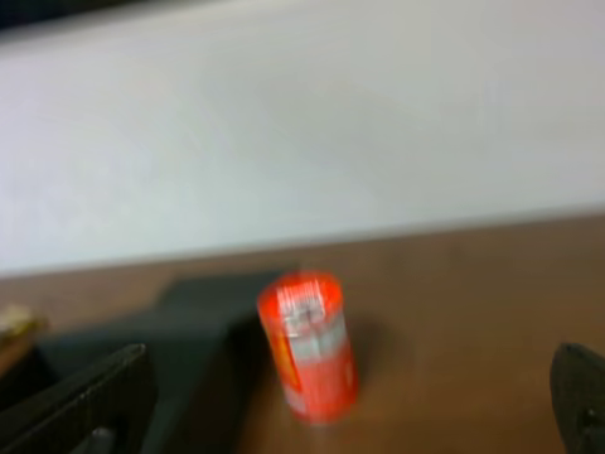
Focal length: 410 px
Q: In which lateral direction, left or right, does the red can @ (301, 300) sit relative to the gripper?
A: left
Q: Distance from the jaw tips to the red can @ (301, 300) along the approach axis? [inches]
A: about 8.6 in
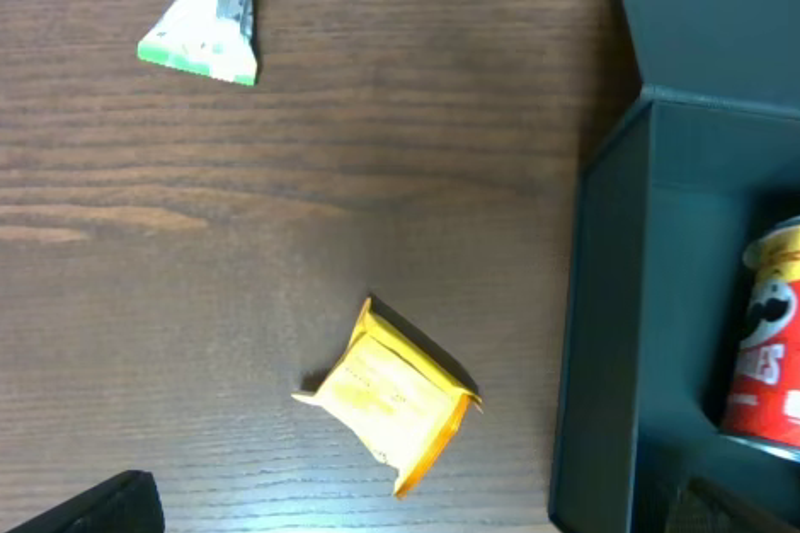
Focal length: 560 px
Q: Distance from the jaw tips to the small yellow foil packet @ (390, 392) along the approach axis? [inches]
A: about 5.4 in
